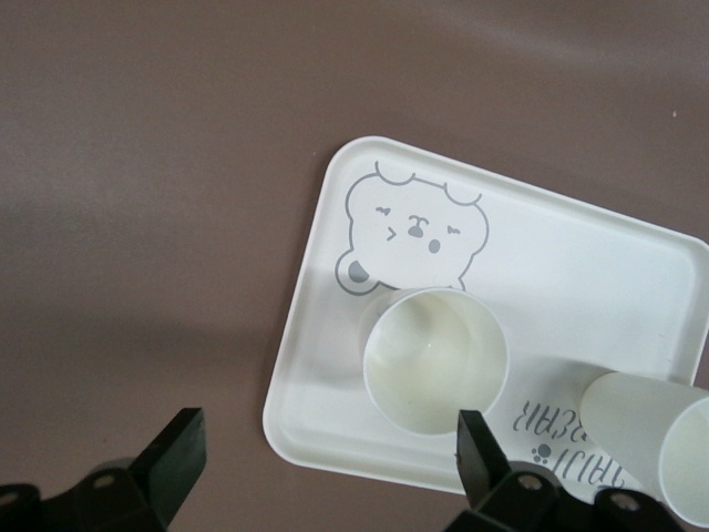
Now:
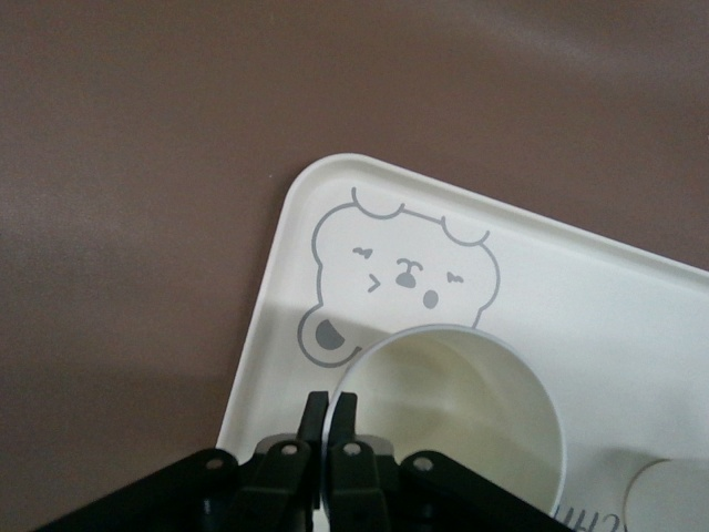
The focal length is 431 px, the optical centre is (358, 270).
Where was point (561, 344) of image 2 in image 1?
[536, 281]
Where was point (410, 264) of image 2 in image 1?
[419, 219]
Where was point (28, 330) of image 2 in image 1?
[149, 266]
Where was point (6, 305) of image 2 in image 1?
[134, 249]
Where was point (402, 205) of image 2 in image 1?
[413, 174]
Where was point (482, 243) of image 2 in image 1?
[475, 203]
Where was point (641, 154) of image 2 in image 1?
[611, 130]
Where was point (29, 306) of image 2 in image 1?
[149, 249]
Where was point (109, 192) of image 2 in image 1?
[199, 167]
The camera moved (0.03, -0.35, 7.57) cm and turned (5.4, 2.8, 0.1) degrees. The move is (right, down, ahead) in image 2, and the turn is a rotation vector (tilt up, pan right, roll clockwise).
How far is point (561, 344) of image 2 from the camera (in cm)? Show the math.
In image 1: (536, 281)
Lens distortion: small
Without the rotation = (536, 281) rotated by (-5.4, -2.8, -0.1) degrees = (513, 321)
Disparity in x = 513 − 561 = -48 px
Pixels from centre = 513 − 358 = 155 px
Depth = (focal length × move right − pixels from centre × move ahead) ÷ disparity = (431 × 0.03 − 155 × 7.57) ÷ (-48) = (12.93 − 1173.35) ÷ (-48) = -1160.42 ÷ (-48) = 24.2 cm
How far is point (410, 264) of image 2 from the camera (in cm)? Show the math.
In image 1: (419, 219)
Lens distortion: small
Without the rotation = (419, 219) rotated by (-5.4, -2.8, -0.1) degrees = (397, 260)
Disparity in x = 397 − 410 = -13 px
Pixels from centre = 397 − 358 = 39 px
Depth = (focal length × move right − pixels from centre × move ahead) ÷ disparity = (431 × 0.03 − 39 × 7.57) ÷ (-13) = (12.93 − 295.23) ÷ (-13) = -282.3 ÷ (-13) = 21.7 cm
